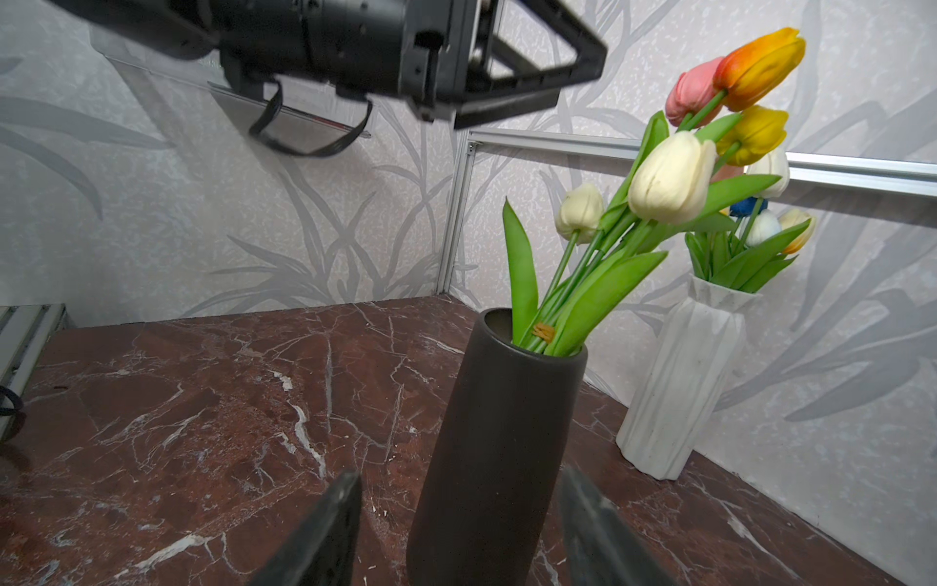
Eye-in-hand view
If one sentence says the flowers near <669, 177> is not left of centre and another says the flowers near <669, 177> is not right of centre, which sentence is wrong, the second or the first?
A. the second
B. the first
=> A
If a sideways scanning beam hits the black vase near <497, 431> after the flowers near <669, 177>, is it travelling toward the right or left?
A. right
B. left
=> B
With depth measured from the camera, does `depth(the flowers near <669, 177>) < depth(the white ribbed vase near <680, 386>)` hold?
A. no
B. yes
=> B
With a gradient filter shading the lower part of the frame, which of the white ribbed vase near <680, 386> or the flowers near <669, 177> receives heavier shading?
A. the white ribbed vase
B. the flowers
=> A
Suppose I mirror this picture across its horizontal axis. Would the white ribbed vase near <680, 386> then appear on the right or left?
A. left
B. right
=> B
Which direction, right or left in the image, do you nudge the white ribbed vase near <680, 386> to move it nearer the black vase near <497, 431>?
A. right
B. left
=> B
